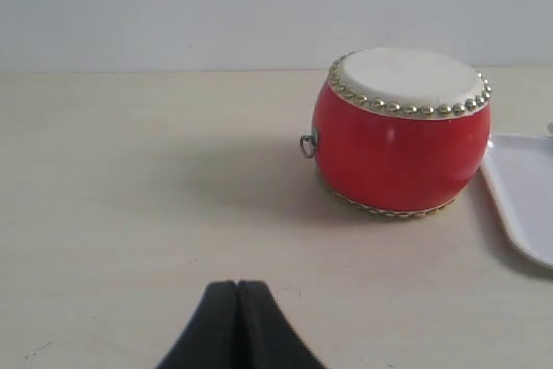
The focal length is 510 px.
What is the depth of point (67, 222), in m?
0.409
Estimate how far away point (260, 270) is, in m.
0.369
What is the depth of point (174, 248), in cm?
38.7
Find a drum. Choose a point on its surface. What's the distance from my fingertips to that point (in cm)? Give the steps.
Where the fingertips would meet: pixel (237, 319), depth: about 12.0 cm
Drum: pixel (400, 129), depth: about 36.9 cm
Forward = object depth - fingertip depth = 36.9 - 12.0 = 24.9 cm
Right of the fingertips: about 12.0 cm
Down from the fingertips: about -7.0 cm
Distance = sqrt(forward^2 + right^2 + down^2) = sqrt(24.9^2 + 12.0^2 + (-7.0)^2) = 28.5 cm
